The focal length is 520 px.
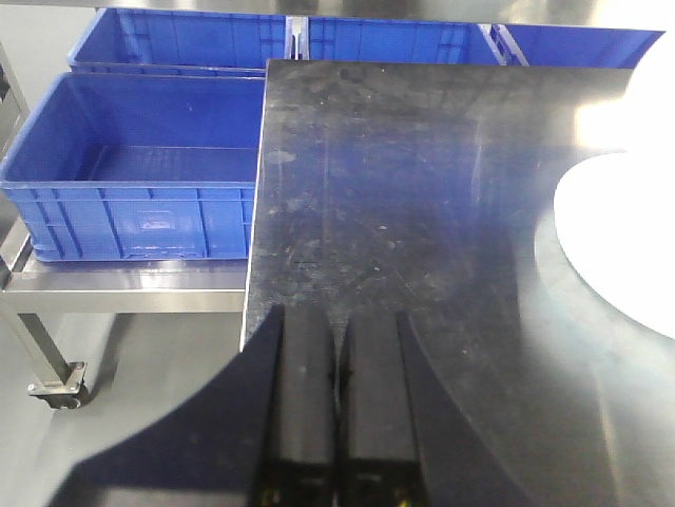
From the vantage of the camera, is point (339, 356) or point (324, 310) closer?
point (339, 356)

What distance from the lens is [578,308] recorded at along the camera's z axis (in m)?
0.339

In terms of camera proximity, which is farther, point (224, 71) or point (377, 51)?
point (377, 51)

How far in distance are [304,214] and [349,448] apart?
0.316 metres

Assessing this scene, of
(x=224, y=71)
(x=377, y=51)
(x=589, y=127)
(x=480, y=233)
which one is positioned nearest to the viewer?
(x=480, y=233)

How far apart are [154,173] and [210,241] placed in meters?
0.280

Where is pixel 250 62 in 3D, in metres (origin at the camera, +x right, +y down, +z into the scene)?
(-0.187, -0.425, 1.358)

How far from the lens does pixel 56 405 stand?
1.100m

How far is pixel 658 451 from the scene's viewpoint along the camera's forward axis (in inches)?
10.78

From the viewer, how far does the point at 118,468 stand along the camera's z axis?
0.062 meters

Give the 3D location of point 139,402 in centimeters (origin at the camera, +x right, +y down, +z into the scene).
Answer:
(-39.9, 38.1, 115.0)

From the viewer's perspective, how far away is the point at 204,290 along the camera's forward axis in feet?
2.724

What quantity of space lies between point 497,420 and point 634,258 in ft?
0.586

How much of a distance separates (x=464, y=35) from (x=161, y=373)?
1.061 meters

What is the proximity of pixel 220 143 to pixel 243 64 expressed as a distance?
1.132 ft

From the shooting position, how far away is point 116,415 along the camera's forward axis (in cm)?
112.6

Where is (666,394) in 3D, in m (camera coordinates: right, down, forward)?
(0.194, 0.094, 0.297)

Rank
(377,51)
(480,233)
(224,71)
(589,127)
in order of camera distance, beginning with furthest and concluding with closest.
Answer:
1. (377,51)
2. (224,71)
3. (589,127)
4. (480,233)

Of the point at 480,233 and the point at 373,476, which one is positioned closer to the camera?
the point at 373,476

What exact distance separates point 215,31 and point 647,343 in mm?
1224

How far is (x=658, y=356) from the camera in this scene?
1.034 feet

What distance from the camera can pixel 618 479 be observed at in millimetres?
263

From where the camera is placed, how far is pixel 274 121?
47.4cm
